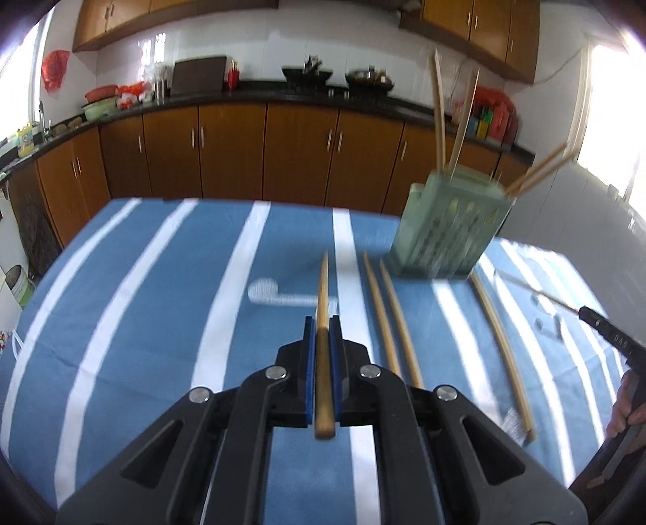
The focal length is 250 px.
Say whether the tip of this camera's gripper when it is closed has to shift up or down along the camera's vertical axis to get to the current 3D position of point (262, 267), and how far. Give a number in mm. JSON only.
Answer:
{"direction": "up", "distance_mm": 30}

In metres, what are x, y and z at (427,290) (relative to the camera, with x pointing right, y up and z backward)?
(0.137, -0.036, -0.301)

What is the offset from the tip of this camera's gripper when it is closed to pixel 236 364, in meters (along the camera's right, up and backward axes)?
(-0.074, -0.052, -0.063)

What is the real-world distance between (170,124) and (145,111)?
0.669ft

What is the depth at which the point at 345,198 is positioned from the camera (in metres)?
1.486

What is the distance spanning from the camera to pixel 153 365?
17.1 cm

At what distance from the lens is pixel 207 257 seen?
11.37 inches

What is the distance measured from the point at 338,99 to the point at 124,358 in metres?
1.421

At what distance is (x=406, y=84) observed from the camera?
1457 mm

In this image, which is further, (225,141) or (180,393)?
(225,141)

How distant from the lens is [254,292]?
0.850 feet

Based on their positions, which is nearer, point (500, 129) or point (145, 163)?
point (145, 163)

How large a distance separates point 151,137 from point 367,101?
129.5cm

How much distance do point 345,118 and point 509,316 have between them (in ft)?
4.028

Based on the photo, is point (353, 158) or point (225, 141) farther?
point (353, 158)

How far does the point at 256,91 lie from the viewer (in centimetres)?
122.1

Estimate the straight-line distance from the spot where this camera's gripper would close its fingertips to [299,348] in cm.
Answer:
3.7

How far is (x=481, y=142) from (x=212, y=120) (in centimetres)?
163.4

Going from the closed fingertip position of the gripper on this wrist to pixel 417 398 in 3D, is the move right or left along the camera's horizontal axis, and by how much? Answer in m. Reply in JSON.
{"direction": "right", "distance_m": 0.032}

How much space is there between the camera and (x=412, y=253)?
28.6cm

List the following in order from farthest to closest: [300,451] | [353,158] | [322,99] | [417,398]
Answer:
[353,158]
[322,99]
[300,451]
[417,398]

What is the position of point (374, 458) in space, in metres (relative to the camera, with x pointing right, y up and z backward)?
(0.040, -0.151, -0.144)

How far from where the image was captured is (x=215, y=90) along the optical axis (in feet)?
4.313

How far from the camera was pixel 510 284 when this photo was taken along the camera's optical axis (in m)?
0.341

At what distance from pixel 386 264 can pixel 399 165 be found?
1.240m

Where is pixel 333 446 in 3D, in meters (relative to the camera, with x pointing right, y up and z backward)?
(0.009, -0.139, -0.151)

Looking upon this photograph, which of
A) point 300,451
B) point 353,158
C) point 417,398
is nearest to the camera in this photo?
point 417,398
